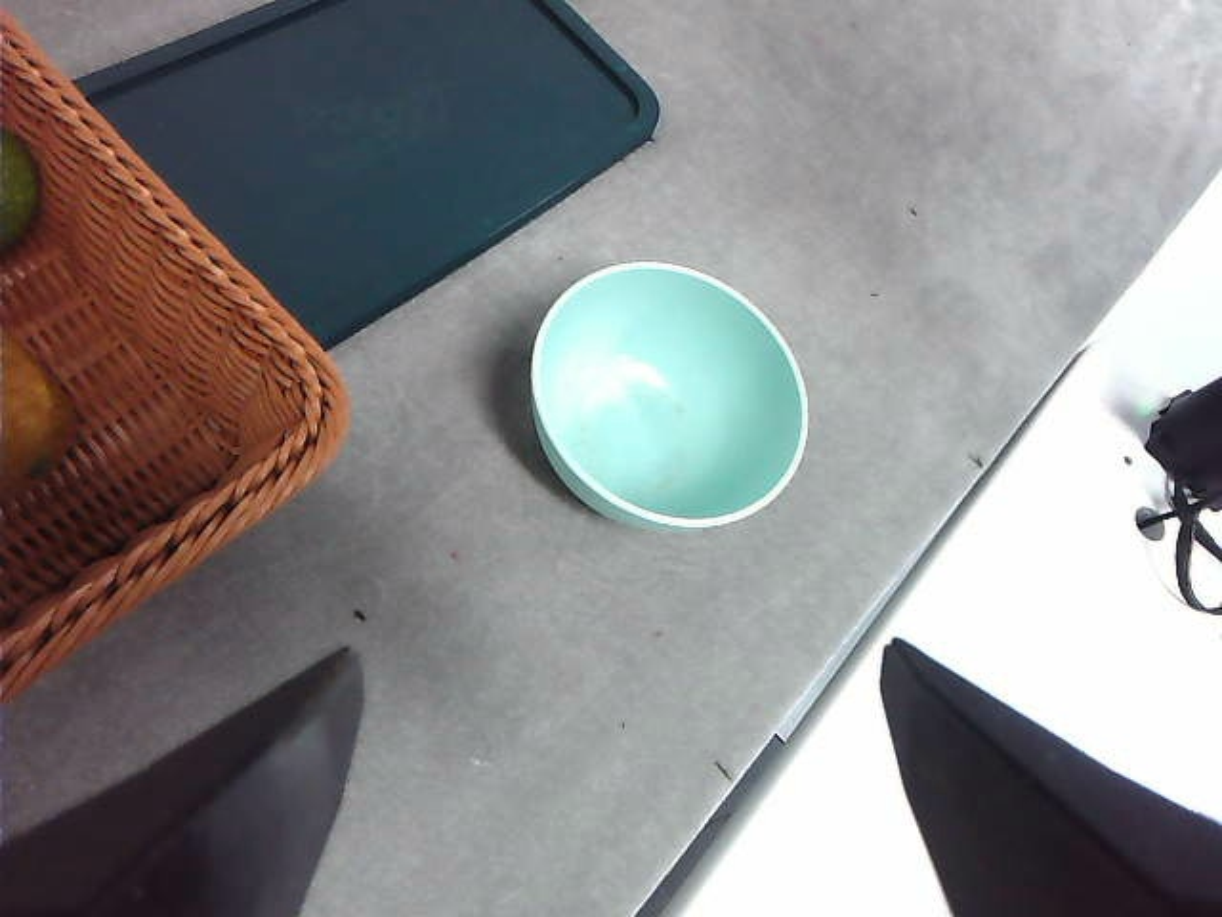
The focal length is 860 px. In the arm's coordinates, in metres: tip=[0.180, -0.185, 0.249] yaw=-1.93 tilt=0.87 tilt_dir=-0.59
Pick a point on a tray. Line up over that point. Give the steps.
Tray: pixel (365, 144)
Going straight down, the gripper lands at: (474, 822)
Gap right in the picture ≈ -0.074 m
Gap up in the picture ≈ 0.298 m
Picture right, in the arm's axes = (cos(yaw), sin(yaw)) = (cos(-1.93), sin(-1.93)) = (-0.352, -0.936)
Picture up, in the arm's axes = (-sin(yaw), cos(yaw)) = (0.936, -0.352)
Move = gap right × picture right + gap up × picture up = -0.074 × (-0.352, -0.936) + 0.298 × (0.936, -0.352) = (0.305, -0.036) m
Goal = tip + move = (0.180, -0.185) + (0.305, -0.036) = (0.485, -0.221) m
Length of the move = √(0.305² + (-0.036)²) = 0.307 m
Lined up already (within 0.02 m)? 0.307 ≥ 0.02, so no
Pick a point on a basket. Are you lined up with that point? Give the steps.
Basket: pixel (132, 438)
Going straight down, the gripper lands at: (474, 822)
Gap right in the picture ≈ -0.139 m
Gap up in the picture ≈ 0.131 m
Picture right, in the arm's axes = (cos(yaw), sin(yaw)) = (cos(-1.93), sin(-1.93)) = (-0.352, -0.936)
Picture up, in the arm's axes = (-sin(yaw), cos(yaw)) = (0.936, -0.352)
Move = gap right × picture right + gap up × picture up = -0.139 × (-0.352, -0.936) + 0.131 × (0.936, -0.352) = (0.172, 0.084) m
Goal = tip + move = (0.180, -0.185) + (0.172, 0.084) = (0.352, -0.101) m
Length of the move = √(0.172² + 0.084²) = 0.191 m
Lined up (within 0.02 m)? 0.191 ≥ 0.02, so no
